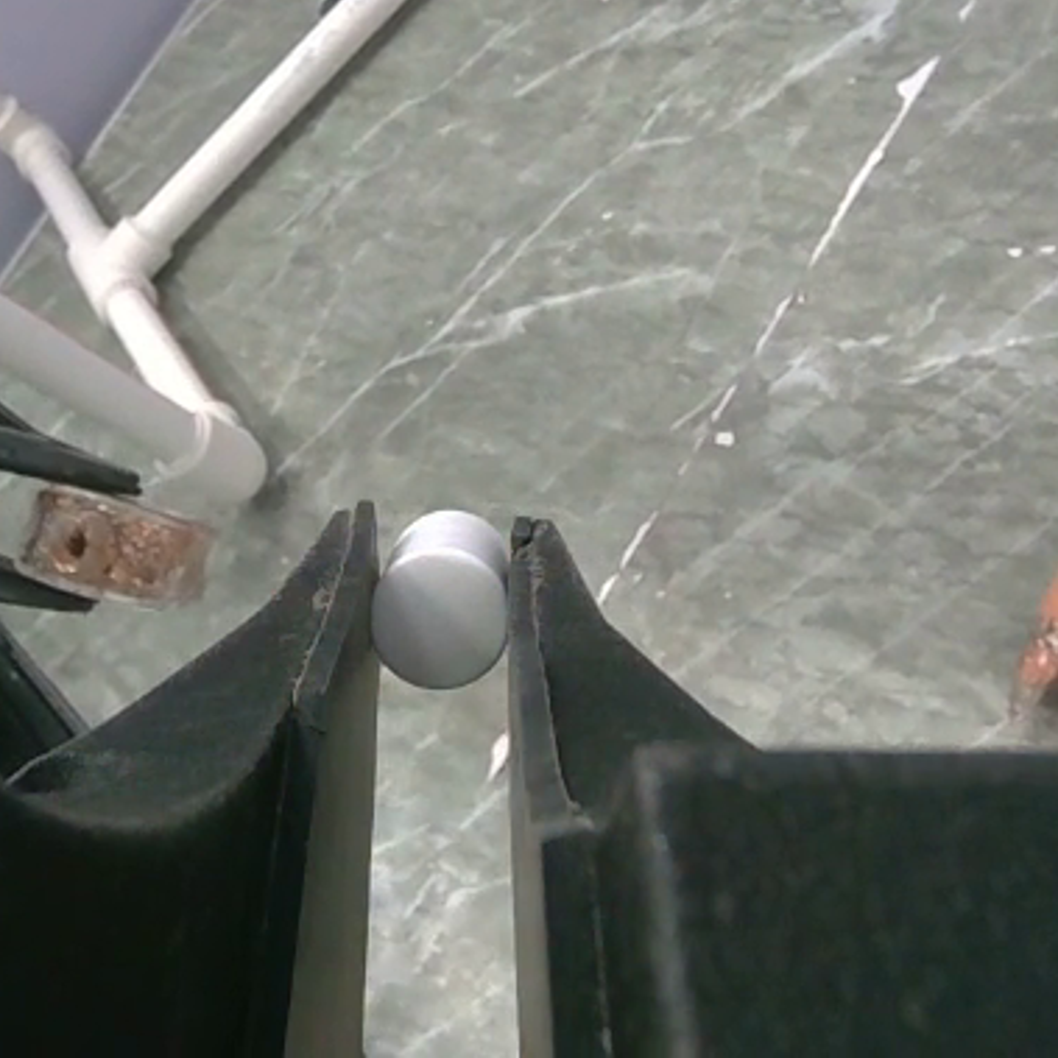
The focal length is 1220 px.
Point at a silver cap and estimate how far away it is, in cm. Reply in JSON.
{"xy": [442, 595], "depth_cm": 11.3}
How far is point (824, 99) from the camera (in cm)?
50.1
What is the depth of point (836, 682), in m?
0.395
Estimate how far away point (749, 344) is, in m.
0.468
